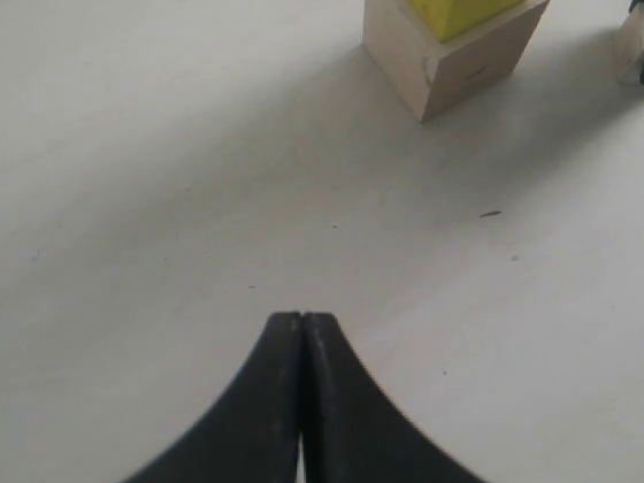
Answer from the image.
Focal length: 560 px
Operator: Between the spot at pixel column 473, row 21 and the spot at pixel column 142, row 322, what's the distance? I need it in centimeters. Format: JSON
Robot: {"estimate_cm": 27.3}
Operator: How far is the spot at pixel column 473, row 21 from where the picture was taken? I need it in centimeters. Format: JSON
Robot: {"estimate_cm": 32.1}
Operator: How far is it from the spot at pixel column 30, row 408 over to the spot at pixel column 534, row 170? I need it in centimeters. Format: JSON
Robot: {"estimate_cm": 35.7}
